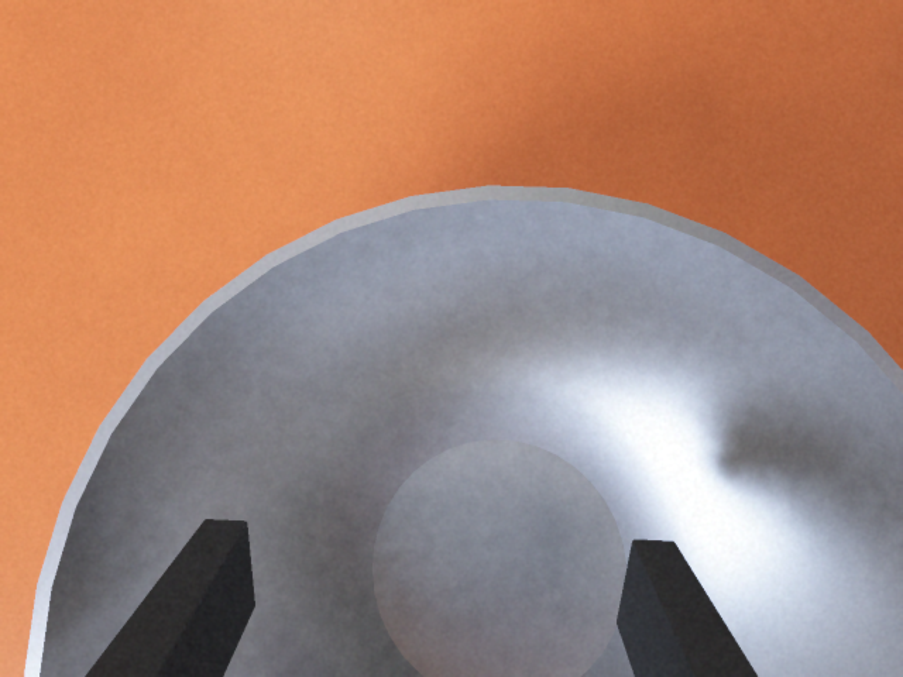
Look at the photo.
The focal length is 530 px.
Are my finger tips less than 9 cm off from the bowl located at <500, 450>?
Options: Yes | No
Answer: Yes
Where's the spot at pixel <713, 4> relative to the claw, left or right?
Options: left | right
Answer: right
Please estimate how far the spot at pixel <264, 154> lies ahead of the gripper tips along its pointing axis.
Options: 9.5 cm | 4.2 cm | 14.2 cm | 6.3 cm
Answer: 9.5 cm
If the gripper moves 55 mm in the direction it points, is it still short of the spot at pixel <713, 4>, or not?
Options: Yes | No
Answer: Yes
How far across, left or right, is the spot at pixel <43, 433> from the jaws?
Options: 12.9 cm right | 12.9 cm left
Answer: 12.9 cm left
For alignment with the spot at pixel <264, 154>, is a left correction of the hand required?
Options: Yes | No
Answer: Yes
